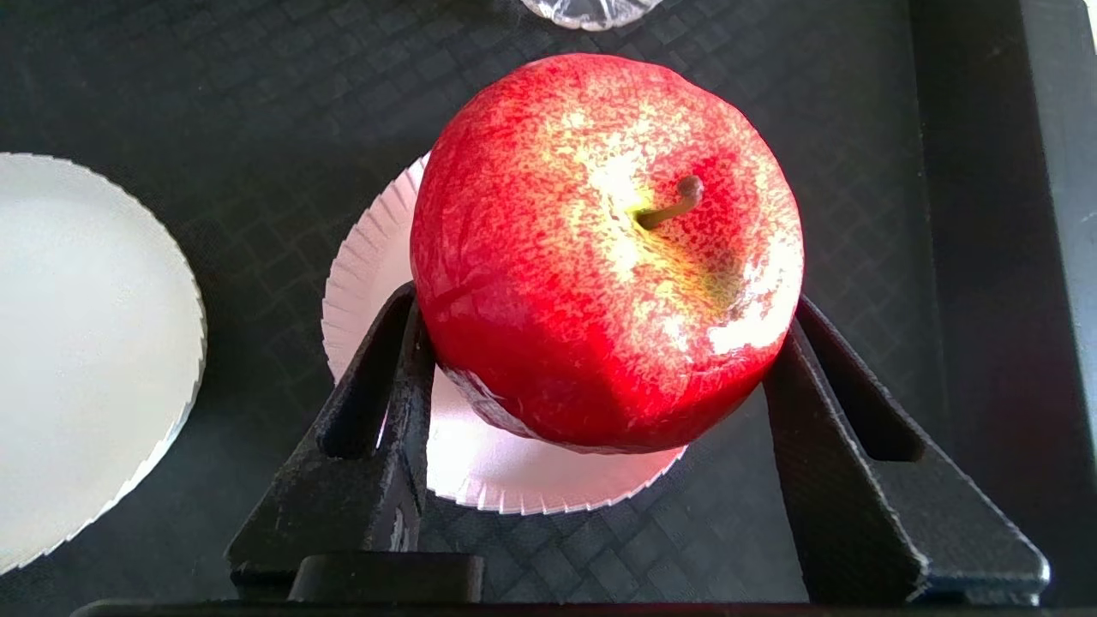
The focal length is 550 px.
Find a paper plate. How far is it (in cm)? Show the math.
Position in the image: (100, 301)
Endpoints: (102, 178), (102, 513)
Span in pixels = 513 - 178 = 335 px
Real span ≈ 8.7 cm
Depth = focal length * real span / span in pixels = 550 * 8.7 / 335 = 14.3 cm
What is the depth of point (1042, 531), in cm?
14.3
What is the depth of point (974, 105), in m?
0.177
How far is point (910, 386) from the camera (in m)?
0.166
